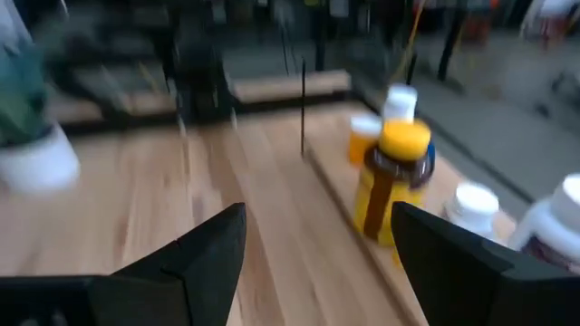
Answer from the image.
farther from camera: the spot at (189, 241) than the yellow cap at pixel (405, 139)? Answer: no
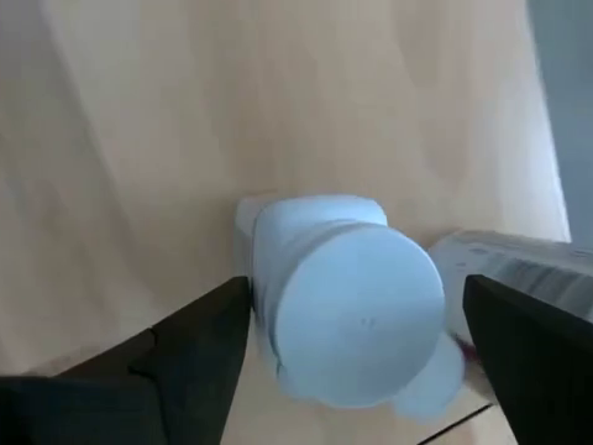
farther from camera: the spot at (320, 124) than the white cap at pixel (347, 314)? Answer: yes
